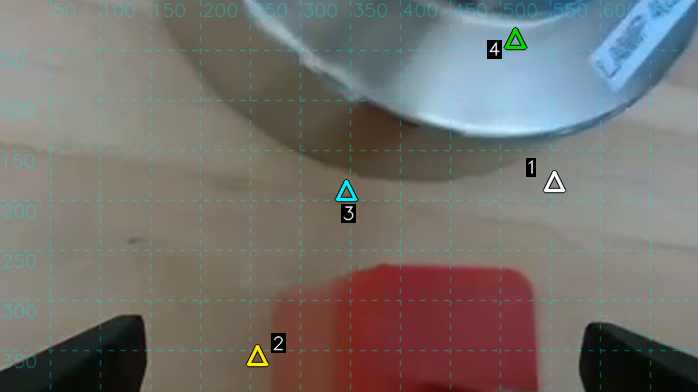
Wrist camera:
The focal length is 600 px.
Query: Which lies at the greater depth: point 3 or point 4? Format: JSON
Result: {"answer": "point 3"}
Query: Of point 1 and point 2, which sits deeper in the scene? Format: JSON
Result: {"answer": "point 1"}
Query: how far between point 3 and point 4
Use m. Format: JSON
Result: {"answer_m": 0.048}
